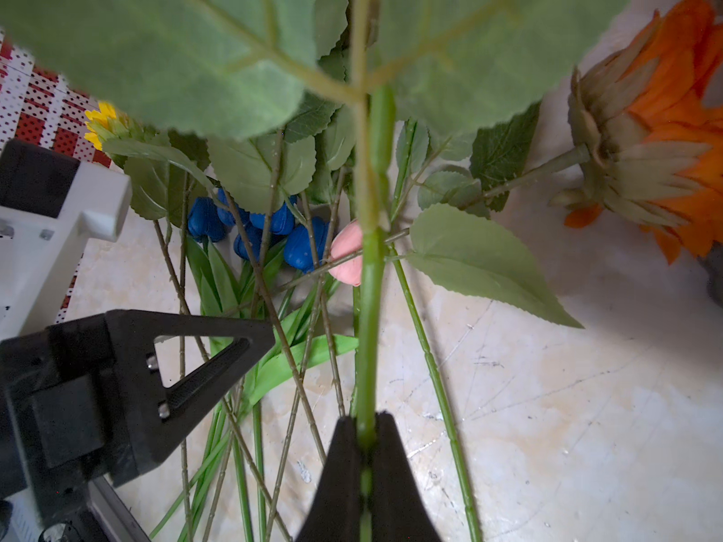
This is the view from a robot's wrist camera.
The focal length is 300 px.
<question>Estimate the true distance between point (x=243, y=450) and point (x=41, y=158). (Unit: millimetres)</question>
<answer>~219 millimetres.</answer>
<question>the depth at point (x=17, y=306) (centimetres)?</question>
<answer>~12.7 centimetres.</answer>
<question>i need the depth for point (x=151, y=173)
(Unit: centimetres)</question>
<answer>~28.4 centimetres.</answer>
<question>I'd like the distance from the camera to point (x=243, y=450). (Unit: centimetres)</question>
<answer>~24.7 centimetres.</answer>
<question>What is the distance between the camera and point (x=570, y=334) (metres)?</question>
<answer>~0.172 metres.</answer>
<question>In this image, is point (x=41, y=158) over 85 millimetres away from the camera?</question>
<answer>Yep.</answer>
